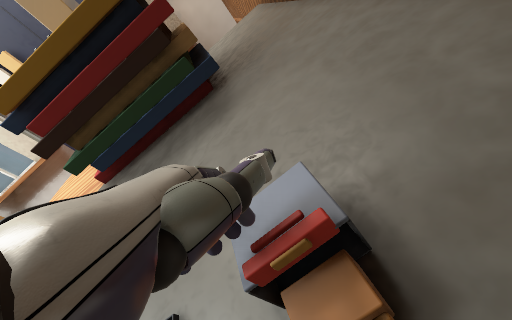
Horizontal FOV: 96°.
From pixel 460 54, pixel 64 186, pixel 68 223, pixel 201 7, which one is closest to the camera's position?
pixel 68 223

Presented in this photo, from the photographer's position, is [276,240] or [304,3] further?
[304,3]

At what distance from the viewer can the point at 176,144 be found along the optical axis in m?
0.65

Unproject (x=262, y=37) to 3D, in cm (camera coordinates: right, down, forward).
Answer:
(2.2, -42.2, 79.3)

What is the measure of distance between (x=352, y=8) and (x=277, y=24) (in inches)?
12.62

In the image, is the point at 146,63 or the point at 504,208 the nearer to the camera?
the point at 504,208

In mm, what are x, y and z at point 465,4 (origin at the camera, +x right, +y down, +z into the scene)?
(294, -218, 323)

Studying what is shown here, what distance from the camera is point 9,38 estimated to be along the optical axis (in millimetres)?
1623

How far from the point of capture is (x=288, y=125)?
0.39 m

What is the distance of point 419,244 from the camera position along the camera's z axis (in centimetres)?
18.8

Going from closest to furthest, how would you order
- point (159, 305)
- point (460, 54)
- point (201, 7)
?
point (460, 54) < point (159, 305) < point (201, 7)

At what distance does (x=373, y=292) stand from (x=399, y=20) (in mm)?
435

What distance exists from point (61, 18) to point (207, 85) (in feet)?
1.66

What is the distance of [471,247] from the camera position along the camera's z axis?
0.17 metres

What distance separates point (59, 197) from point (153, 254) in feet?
4.85

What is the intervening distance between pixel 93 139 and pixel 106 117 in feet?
0.25

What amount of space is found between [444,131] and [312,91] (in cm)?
22.3

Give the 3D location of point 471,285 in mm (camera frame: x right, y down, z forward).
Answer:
(148, 86, 158)

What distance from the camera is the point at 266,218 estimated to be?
211 mm

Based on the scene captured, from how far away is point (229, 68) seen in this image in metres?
0.80

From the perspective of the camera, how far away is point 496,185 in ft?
0.60

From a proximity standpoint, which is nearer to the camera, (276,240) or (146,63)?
(276,240)

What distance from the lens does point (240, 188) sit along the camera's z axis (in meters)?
0.11
